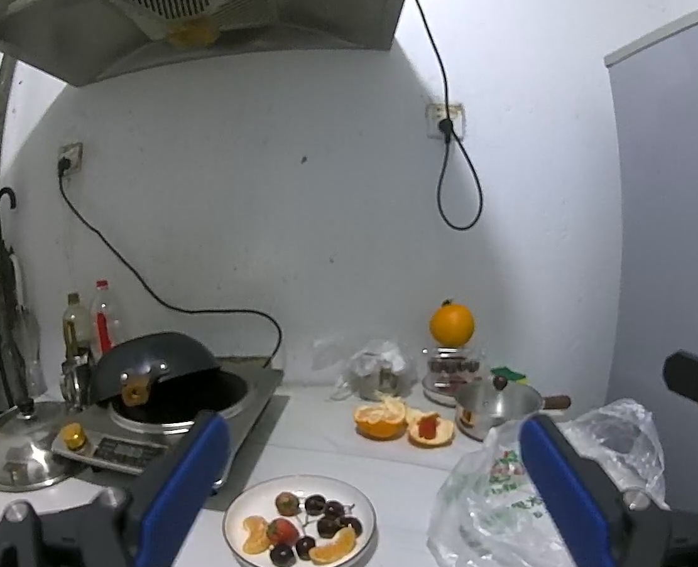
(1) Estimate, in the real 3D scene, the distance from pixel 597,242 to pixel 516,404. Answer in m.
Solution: roughly 0.556m
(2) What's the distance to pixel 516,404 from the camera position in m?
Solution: roughly 0.657m
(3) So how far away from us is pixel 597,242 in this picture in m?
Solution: roughly 0.895m
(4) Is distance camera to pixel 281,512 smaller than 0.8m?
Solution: yes
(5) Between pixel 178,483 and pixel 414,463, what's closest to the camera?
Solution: pixel 178,483
